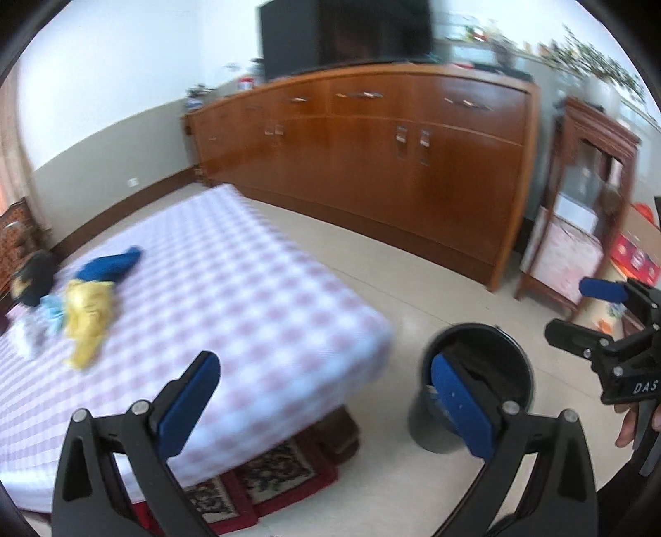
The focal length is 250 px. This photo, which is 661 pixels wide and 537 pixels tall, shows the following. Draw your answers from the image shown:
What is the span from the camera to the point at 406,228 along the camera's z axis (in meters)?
0.976

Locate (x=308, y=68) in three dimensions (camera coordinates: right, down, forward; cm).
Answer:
(-8.0, -120.4, 105.0)

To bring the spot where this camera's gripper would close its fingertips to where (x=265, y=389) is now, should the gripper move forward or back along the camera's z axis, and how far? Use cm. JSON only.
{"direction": "forward", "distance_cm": 3.4}

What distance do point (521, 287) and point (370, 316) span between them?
89.4 cm

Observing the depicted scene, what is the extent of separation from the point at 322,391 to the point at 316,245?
998 mm

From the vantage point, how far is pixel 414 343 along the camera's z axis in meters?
0.703

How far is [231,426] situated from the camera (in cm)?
15.0

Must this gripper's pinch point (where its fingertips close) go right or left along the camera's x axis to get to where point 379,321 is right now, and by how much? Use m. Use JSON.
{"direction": "right", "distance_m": 0.047}

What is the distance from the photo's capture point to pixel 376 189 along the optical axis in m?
0.969

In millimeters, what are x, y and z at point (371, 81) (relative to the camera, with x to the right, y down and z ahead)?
(176, -722, 689)

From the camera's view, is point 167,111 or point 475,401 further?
point 167,111

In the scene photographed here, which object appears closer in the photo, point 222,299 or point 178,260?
point 222,299

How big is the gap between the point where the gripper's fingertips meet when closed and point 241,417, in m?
0.087

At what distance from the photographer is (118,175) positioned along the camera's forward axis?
169.8 centimetres

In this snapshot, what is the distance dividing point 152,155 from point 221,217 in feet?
7.995

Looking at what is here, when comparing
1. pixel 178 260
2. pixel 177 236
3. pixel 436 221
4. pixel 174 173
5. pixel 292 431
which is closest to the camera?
pixel 292 431

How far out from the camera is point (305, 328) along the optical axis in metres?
0.202

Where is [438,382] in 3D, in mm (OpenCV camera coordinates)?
(50, 44, 95)

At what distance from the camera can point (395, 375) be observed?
0.630 m

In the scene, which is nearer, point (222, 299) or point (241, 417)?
point (241, 417)

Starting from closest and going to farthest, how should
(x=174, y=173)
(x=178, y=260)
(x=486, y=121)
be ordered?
1. (x=178, y=260)
2. (x=486, y=121)
3. (x=174, y=173)

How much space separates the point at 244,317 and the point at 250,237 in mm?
146

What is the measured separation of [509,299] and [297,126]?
1198mm

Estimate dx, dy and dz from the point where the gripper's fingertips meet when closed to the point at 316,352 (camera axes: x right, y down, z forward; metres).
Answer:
(-0.004, 0.018, 0.054)

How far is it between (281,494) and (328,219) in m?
1.180

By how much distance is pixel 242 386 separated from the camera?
0.540 feet

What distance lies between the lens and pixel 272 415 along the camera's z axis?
163mm
